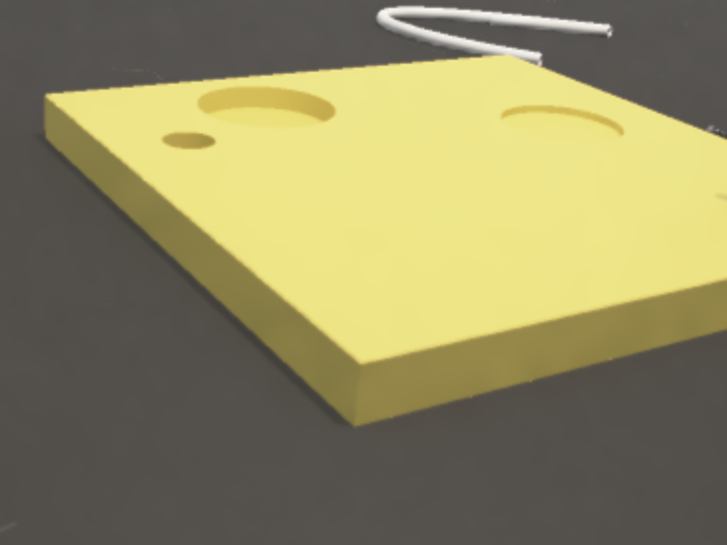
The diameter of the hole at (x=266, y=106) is 51 mm.
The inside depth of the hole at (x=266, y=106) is 9 mm.
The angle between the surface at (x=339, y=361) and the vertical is 1°.
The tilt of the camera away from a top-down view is 65°.
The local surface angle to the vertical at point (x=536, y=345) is 0°.
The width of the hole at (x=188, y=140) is 18 mm.
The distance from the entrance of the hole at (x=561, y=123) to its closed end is 3 mm.
